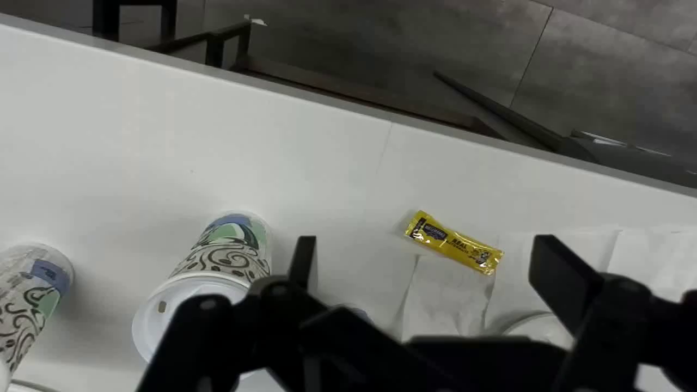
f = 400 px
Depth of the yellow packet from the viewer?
The camera is 38.7 cm from the yellow packet.

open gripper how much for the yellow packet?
I'd say 2.7 cm.

